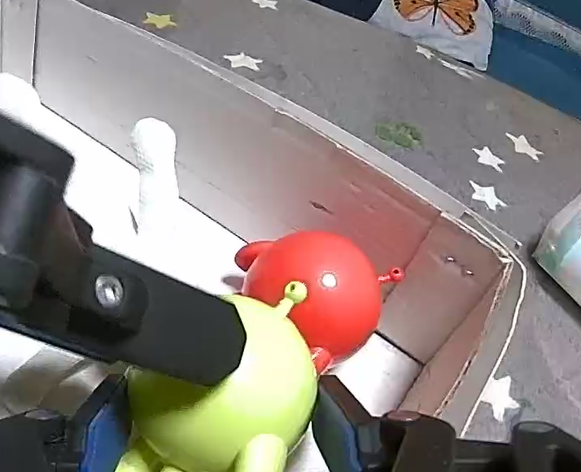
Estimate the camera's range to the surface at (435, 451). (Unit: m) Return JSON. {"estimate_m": 0.087}
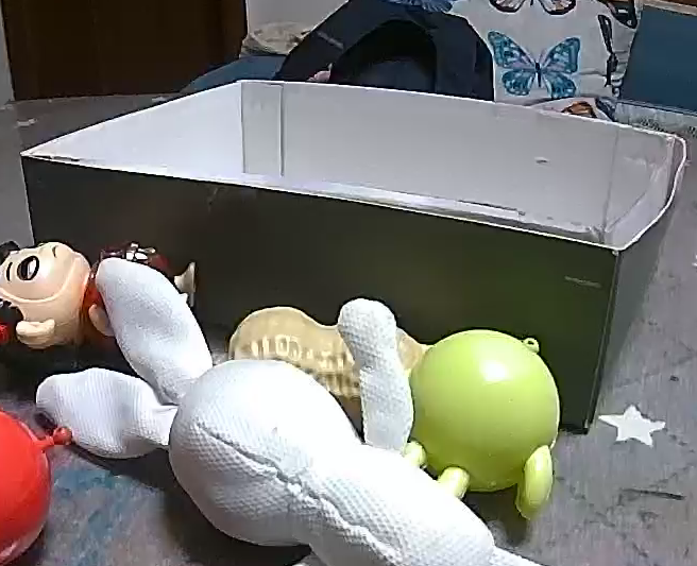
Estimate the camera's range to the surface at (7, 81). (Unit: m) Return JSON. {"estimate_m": 2.457}
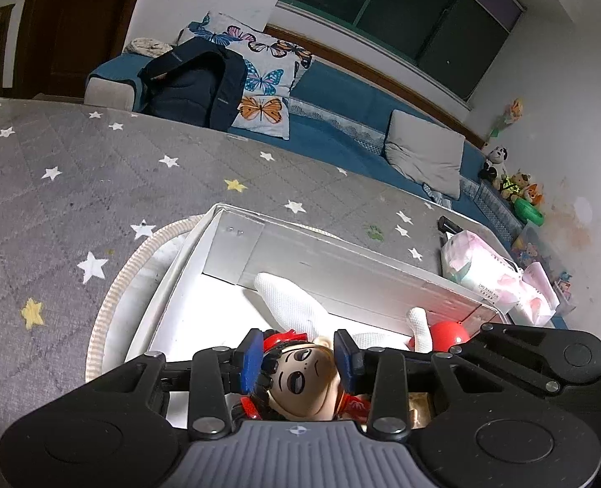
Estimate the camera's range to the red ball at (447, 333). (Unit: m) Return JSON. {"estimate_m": 0.226}
